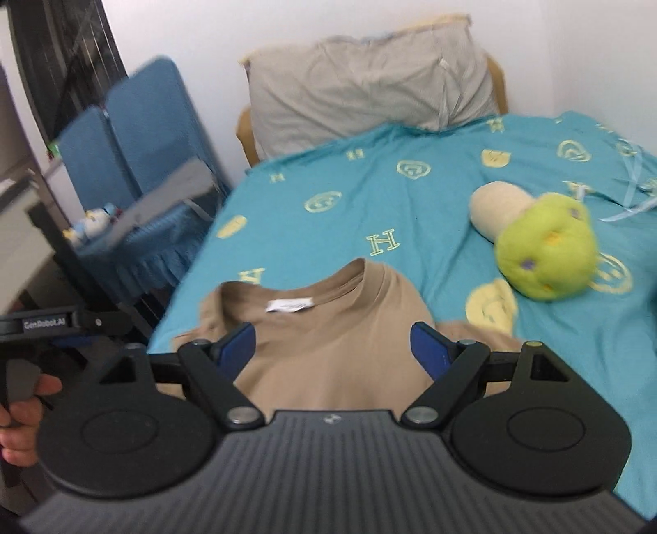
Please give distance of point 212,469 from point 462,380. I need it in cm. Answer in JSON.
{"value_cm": 6.2}
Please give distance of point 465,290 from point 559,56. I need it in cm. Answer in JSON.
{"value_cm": 99.8}
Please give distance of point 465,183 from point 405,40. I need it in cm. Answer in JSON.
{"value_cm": 50.9}
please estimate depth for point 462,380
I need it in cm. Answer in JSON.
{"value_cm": 6.9}
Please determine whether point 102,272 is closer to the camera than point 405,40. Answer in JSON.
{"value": false}
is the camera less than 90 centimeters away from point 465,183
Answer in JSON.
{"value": true}
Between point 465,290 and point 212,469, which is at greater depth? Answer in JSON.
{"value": "point 465,290"}
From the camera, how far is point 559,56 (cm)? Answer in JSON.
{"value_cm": 64.5}
